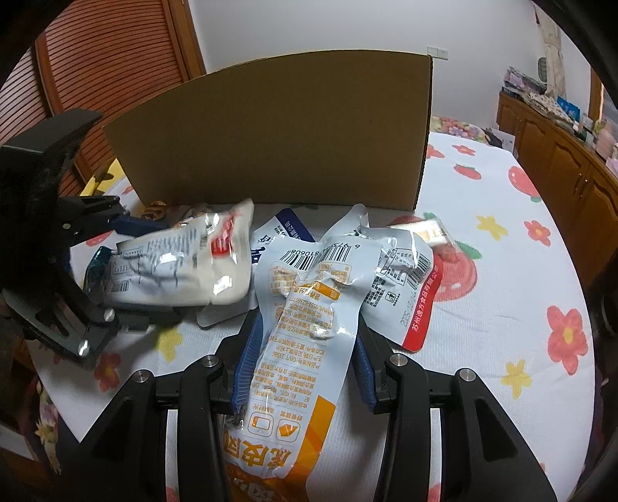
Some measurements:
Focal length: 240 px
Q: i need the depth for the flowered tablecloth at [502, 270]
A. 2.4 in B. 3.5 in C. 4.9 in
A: C. 4.9 in
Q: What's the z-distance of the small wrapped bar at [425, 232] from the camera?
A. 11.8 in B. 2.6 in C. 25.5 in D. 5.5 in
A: D. 5.5 in
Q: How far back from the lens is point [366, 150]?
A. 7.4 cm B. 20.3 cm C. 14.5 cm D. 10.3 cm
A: C. 14.5 cm
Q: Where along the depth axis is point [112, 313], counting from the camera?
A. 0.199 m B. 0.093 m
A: B. 0.093 m
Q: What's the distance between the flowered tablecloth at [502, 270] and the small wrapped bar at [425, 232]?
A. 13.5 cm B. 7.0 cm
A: B. 7.0 cm
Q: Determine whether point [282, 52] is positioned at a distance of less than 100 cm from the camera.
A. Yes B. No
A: B. No
